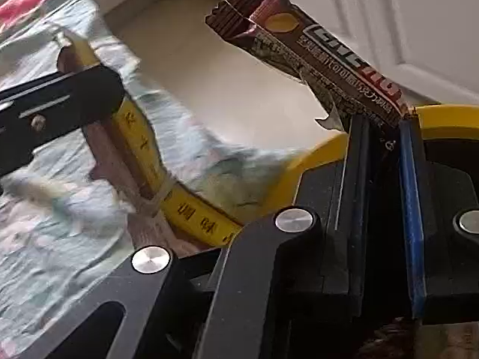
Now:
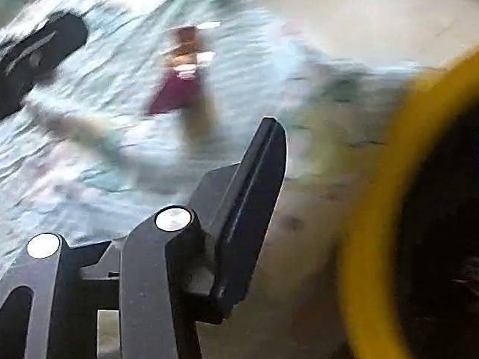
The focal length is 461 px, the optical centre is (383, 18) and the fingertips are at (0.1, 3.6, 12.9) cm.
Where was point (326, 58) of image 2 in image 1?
[222, 144]
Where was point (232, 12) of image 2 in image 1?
[154, 107]
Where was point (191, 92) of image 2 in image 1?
[124, 165]
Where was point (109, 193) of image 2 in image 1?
[60, 239]
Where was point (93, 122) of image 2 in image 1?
[47, 187]
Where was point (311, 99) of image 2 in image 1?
[207, 171]
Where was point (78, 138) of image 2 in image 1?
[34, 199]
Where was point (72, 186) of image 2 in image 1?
[30, 235]
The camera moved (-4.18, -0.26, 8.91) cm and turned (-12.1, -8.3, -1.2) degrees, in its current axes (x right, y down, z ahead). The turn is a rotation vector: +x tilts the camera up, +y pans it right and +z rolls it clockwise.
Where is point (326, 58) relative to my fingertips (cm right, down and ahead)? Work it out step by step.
Match in image 1: (222, 144)
Lens distortion: too large to triangulate
Depth ≈ 25.7 cm
Right of the camera = (x − centre x) × depth ÷ focal length = (326 − 383) × 25.7 ÷ 461 = -3.2 cm
Down from the camera = (y − centre y) × depth ÷ focal length = (58 − 18) × 25.7 ÷ 461 = 2.2 cm
From the fingertips = (right, down, depth) − fingertips = (-3.2, 2.2, 25.7) − (0.1, 3.6, 12.9) = (-3.3, -1.4, 12.8) cm
Is that point where the fingertips would close? no
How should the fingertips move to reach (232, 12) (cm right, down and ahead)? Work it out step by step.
Match in image 1: (154, 107)
Lens distortion: too large to triangulate
Depth ≈ 30.8 cm
Right of the camera ≈ -10.5 cm
Down from the camera ≈ -0.4 cm
From the fingertips = (right, down, depth) − fingertips = (-10.5, -0.4, 30.8) − (0.1, 3.6, 12.9) = (-10.6, -4.0, 17.9) cm
Is that point where the fingertips would close? no
